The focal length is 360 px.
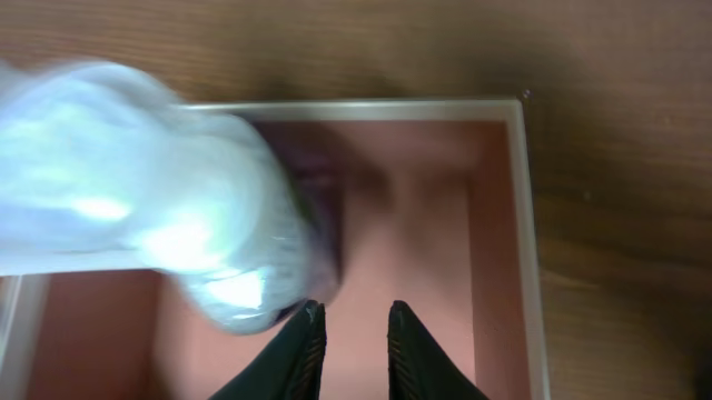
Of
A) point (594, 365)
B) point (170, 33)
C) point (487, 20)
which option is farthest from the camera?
point (170, 33)

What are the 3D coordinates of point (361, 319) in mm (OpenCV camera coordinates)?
(5, 70, 207)

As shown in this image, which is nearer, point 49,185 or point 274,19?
point 49,185

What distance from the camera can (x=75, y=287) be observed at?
15.7cm

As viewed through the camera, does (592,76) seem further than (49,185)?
Yes

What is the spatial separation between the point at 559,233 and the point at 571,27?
0.457 feet

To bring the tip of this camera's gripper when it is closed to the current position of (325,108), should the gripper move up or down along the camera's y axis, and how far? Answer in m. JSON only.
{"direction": "up", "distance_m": 0.071}

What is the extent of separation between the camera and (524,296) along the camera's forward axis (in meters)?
0.126

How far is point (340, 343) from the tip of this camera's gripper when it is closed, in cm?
12.0

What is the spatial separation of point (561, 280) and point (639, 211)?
62 millimetres

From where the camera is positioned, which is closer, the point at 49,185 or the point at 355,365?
the point at 49,185

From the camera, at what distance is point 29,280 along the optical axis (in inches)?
5.49

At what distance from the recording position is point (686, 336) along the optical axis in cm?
19.0

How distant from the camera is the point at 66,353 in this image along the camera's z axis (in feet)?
0.502

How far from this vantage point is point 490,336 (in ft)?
0.564

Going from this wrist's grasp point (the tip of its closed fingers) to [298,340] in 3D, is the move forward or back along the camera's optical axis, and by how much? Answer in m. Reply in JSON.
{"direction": "back", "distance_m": 0.019}

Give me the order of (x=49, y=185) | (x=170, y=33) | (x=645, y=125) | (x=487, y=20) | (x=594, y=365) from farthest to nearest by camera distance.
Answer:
(x=170, y=33) → (x=487, y=20) → (x=645, y=125) → (x=594, y=365) → (x=49, y=185)

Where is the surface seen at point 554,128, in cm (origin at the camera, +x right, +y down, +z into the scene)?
(12.5, -4.3, 22.2)

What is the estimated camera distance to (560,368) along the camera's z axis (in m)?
0.192

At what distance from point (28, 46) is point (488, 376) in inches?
15.27

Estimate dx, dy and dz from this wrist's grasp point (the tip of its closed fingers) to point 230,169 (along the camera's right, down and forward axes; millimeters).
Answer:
(-34, -43, 5)

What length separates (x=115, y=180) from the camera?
0.317ft

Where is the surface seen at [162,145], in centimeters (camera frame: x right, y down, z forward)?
(-5.3, -1.5, 10.0)

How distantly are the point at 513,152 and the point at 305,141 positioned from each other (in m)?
0.091

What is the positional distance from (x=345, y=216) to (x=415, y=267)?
5.2 cm

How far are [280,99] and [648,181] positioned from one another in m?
0.232

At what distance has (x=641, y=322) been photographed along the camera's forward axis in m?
0.193
